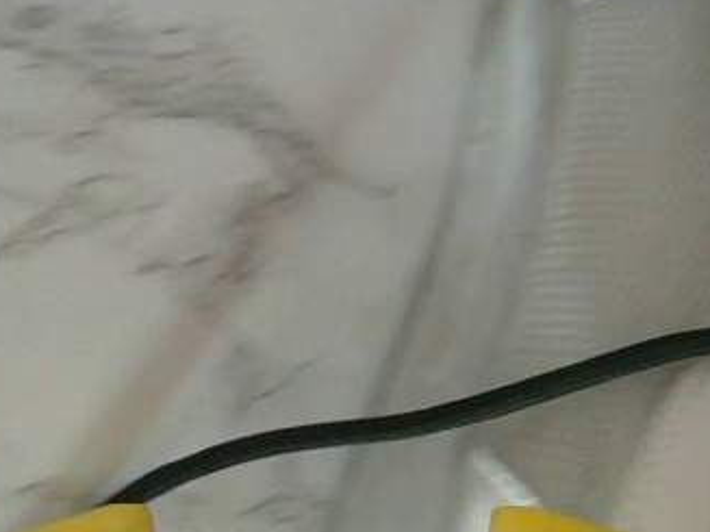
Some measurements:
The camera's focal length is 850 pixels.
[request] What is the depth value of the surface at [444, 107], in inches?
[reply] 6.9 in
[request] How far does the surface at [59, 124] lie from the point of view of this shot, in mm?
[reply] 135 mm
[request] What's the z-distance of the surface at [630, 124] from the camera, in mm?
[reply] 147 mm
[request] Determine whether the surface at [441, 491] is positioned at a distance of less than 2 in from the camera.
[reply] No
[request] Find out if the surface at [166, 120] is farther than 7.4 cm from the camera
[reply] Yes
